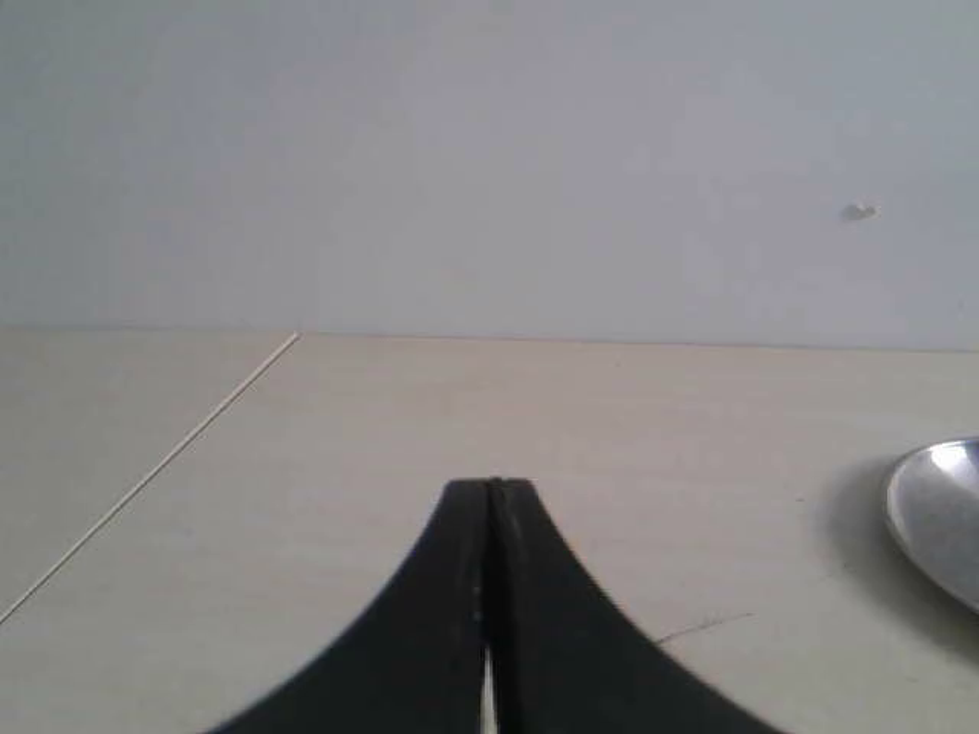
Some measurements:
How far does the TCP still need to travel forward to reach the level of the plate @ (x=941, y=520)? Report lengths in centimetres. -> 27.4 cm
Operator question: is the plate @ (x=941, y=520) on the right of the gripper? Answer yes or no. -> yes
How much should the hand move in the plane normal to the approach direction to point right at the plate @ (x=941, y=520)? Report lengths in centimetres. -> right by 26.1 cm, then down by 18.5 cm
